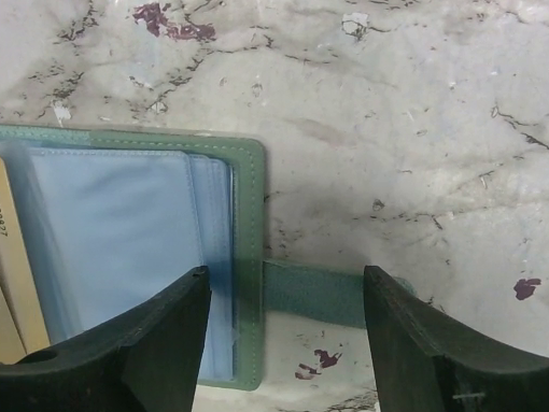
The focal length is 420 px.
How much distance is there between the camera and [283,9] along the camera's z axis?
0.410 feet

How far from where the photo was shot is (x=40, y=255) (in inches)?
6.28

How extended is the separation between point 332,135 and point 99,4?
0.267 feet

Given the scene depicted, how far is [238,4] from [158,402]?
0.109 metres

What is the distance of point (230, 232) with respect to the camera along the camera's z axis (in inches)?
5.80

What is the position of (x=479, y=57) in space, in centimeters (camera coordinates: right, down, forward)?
(6.0, -4.3, 11.9)

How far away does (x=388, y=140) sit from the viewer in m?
0.132

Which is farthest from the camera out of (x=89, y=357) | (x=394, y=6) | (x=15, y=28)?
(x=15, y=28)

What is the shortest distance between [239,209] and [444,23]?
8.5 cm

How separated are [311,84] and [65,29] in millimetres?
80

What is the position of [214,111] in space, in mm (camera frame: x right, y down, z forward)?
(-19, -31, 139)

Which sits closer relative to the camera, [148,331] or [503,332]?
[148,331]

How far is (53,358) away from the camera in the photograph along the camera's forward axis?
0.077 meters

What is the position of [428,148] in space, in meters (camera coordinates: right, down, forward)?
(0.049, -0.018, 0.131)

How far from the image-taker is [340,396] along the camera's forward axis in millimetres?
172

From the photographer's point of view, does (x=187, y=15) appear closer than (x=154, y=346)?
No

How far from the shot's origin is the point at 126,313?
0.106 metres

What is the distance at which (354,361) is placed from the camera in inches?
6.48

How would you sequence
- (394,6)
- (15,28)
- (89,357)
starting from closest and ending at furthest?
1. (89,357)
2. (394,6)
3. (15,28)

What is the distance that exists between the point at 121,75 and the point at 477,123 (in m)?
0.114

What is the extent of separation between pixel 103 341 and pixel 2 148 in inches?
3.95

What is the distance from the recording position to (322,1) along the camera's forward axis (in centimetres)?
12.2

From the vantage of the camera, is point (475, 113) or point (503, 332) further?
point (503, 332)
